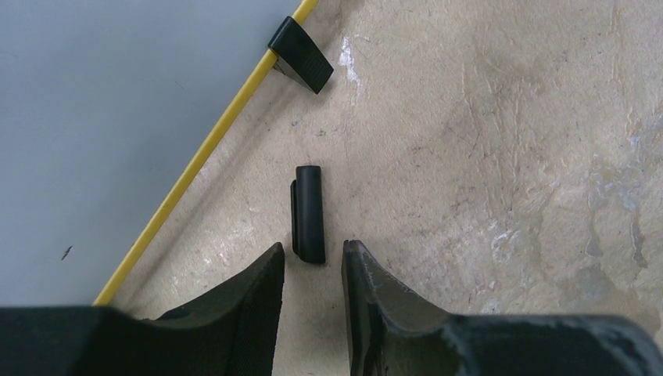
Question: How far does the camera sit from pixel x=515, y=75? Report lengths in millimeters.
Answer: It's 147 millimeters away.

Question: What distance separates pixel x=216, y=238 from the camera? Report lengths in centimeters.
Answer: Pixel x=216, y=238 sits about 15.4 centimeters away.

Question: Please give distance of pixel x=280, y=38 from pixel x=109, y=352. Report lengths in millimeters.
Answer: About 110 millimeters.

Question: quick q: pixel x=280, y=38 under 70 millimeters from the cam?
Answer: no

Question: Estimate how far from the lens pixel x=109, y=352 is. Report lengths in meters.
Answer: It's 0.034 meters away.

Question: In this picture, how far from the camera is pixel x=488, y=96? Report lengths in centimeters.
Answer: Estimated at 14.7 centimeters.

